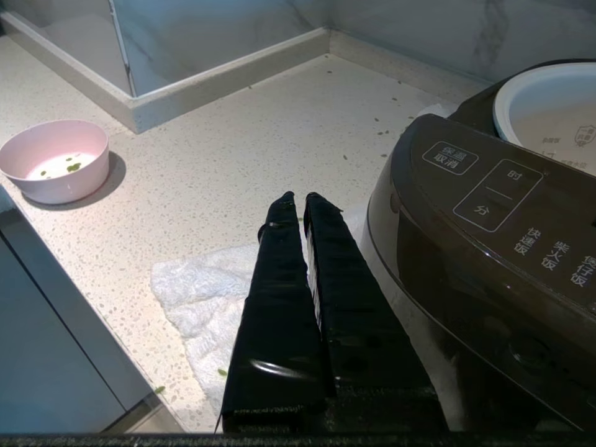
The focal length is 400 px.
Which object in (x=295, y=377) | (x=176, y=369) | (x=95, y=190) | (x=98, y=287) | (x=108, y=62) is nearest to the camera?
(x=295, y=377)

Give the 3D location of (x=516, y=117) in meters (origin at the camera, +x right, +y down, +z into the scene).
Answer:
(0.166, -0.080, 0.313)

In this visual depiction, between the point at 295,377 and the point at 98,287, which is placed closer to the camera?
the point at 295,377

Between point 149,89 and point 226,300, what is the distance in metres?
0.338

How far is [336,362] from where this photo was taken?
76 millimetres

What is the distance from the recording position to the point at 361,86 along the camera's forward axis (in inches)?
25.84

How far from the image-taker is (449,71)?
629 millimetres

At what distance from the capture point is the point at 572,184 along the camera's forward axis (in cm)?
17.4

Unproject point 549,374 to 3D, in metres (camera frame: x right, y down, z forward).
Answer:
(0.090, 0.054, 0.147)

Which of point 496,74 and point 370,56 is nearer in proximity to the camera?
point 496,74

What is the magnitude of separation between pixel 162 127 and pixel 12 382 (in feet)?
1.637

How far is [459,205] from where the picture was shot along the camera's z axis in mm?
171

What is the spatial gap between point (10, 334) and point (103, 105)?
37.8cm

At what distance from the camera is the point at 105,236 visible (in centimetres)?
40.1

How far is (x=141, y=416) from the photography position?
101.8cm

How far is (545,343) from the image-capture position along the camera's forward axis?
14.4 cm

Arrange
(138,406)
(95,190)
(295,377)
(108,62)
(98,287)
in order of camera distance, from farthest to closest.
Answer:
(138,406) > (108,62) > (95,190) > (98,287) > (295,377)

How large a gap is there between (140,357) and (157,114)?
35.0 cm

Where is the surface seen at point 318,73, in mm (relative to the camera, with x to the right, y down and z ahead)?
(33, -254, 683)

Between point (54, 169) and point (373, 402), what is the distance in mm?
512

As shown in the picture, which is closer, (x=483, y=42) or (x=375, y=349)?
(x=375, y=349)

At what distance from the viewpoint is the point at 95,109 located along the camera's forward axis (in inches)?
22.37

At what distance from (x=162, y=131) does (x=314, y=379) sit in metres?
0.526
